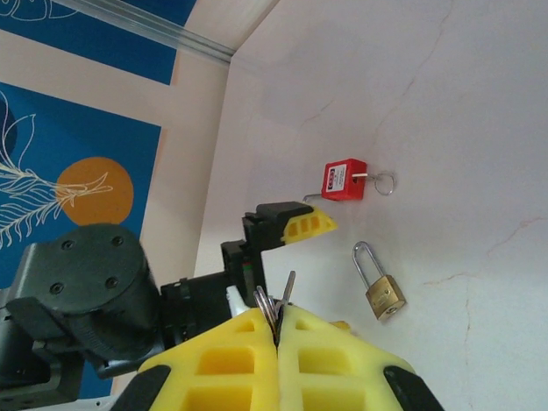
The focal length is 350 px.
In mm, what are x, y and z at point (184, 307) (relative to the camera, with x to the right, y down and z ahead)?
(-64, 72, 245)

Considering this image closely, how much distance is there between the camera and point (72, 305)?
0.560ft

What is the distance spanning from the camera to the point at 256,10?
730 mm

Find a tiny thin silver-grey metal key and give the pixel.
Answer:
(289, 287)

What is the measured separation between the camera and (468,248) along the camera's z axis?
0.240m

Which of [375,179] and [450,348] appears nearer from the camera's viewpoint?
[450,348]

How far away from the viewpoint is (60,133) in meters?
0.738

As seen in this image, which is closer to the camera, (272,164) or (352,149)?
(352,149)

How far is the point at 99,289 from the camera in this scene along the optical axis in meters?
0.177

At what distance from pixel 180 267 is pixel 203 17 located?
59.0 cm

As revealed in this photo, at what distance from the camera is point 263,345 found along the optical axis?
0.071 meters

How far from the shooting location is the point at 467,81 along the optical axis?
265mm

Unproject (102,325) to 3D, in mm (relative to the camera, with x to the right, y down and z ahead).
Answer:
(-93, 65, 185)

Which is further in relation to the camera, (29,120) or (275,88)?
(29,120)

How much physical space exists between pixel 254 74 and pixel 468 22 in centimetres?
48.0

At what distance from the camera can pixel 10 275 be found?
68.6 cm

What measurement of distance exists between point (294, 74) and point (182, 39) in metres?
0.459

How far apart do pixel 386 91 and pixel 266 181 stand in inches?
10.02
